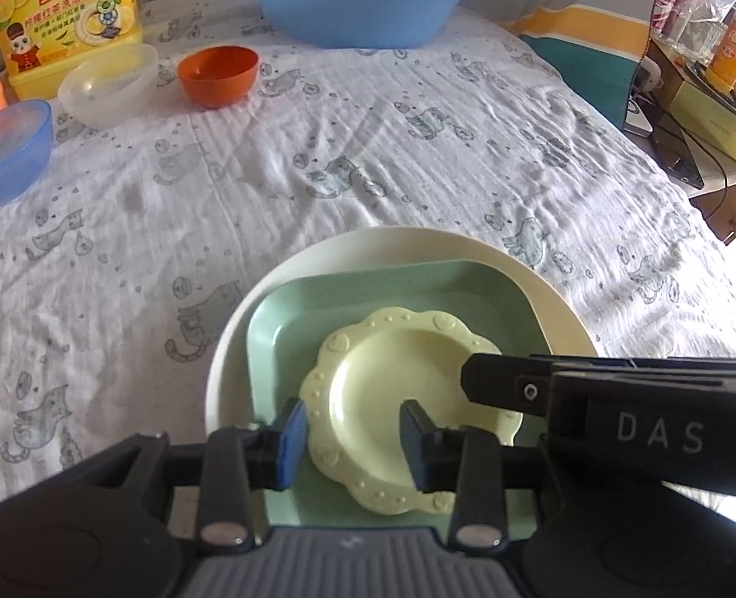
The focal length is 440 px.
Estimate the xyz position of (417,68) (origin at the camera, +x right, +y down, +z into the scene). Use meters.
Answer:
(0.050, -0.222, 0.376)

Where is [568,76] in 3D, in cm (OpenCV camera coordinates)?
(26.9, -29.6, 48.1)

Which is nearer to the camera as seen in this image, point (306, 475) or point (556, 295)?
point (306, 475)

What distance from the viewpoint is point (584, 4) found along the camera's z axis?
0.428 m

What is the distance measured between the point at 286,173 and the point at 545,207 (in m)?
0.180

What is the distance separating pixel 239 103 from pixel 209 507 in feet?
1.074

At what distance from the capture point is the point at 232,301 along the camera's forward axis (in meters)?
0.217

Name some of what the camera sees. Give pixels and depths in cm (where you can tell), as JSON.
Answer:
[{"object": "clear bowl", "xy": [110, 84]}, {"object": "white round plate", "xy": [404, 247], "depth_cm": 22.8}, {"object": "pale yellow scalloped plate", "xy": [393, 385], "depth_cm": 18.2}, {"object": "yellow detergent jug", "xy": [59, 5], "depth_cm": 24.5}, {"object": "green square plate", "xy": [299, 326], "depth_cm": 20.7}, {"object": "orange bowl", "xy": [217, 75]}]

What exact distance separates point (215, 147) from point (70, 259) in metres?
0.129

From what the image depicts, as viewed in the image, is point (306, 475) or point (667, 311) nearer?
point (306, 475)

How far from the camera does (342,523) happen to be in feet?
0.518

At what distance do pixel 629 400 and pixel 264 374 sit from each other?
0.494 feet

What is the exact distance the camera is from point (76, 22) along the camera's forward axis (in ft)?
0.883

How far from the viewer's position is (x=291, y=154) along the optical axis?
0.288 m

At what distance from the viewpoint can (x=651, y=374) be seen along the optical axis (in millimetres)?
79

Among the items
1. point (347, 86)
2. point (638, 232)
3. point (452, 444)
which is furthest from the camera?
point (347, 86)

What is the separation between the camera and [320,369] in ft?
0.613

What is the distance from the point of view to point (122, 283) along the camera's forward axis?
0.706ft
